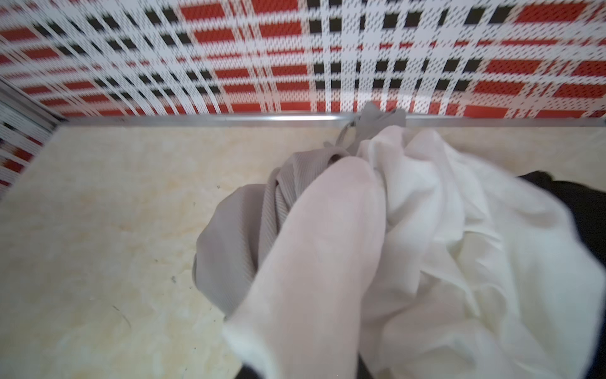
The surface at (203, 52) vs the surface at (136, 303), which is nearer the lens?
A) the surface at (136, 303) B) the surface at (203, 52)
A
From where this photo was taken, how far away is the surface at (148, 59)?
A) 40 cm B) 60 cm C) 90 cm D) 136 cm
A
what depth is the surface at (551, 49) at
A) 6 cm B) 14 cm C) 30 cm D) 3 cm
C
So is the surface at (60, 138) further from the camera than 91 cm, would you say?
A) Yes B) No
B
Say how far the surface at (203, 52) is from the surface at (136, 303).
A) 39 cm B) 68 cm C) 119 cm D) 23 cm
A
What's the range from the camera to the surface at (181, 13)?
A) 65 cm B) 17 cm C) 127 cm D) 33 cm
D
